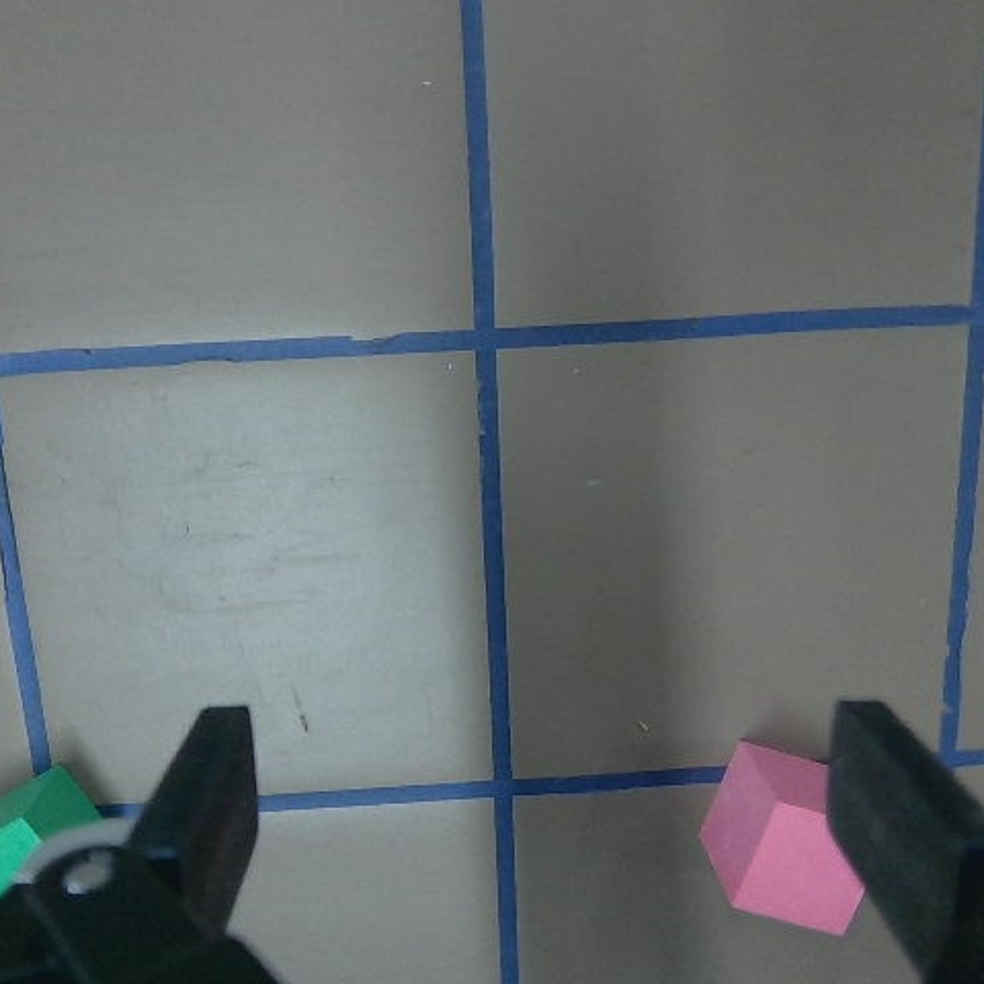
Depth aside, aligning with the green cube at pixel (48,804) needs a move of 22.8 cm left and 18.1 cm down.
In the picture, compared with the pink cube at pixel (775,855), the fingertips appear higher.
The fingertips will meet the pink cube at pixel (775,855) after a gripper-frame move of 12.8 cm right, 19.5 cm down and 26.7 cm forward.
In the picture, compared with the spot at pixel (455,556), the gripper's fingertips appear lower.
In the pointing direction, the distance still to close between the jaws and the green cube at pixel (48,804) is 28.1 cm.
